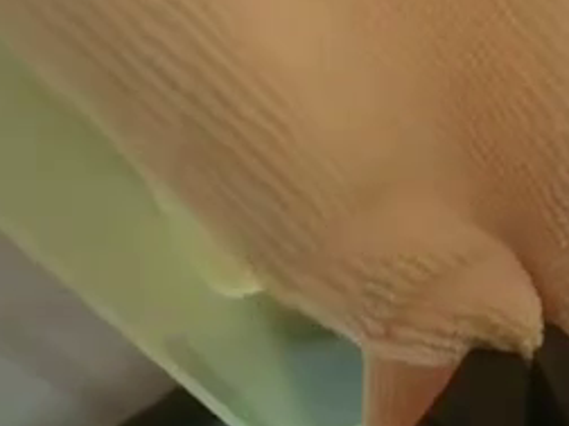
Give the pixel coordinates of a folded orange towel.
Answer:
(387,113)

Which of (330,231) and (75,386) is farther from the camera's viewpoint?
(75,386)

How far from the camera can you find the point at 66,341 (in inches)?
8.06

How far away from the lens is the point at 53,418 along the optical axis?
21.9cm

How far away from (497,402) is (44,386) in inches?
6.38

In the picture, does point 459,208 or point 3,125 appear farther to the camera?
point 3,125

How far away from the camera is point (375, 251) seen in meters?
0.105

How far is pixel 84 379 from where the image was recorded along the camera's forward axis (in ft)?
0.703

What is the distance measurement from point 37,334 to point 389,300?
125 millimetres

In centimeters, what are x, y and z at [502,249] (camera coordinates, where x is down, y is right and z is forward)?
(0.6, 3.4, 11.0)

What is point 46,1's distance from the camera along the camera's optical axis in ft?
0.321

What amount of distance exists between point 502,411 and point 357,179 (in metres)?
0.044

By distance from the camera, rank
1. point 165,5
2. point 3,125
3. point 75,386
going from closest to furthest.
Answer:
point 165,5 → point 3,125 → point 75,386

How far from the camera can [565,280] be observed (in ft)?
0.360

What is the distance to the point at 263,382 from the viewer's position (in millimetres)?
159

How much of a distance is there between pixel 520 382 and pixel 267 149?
0.149 ft

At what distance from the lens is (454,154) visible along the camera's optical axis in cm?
11.3

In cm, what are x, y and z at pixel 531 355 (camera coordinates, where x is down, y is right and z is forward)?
(1.8, 3.2, 9.0)
